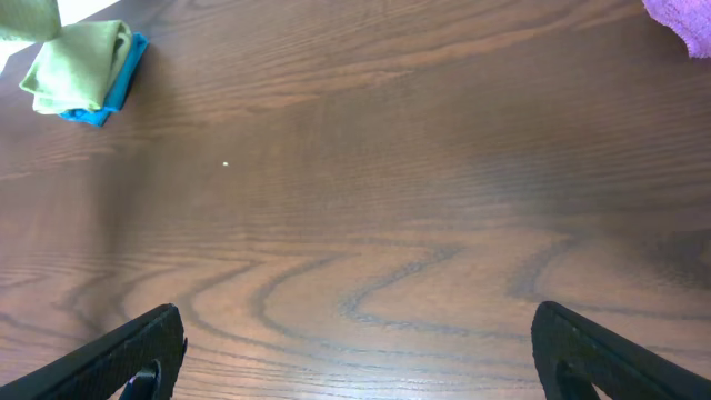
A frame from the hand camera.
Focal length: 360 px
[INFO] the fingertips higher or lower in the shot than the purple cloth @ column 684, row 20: lower
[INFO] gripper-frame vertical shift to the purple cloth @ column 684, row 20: up 8 centimeters
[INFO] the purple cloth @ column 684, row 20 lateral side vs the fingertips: right
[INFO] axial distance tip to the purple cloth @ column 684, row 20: 22 centimeters
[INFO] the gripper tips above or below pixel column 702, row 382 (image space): above
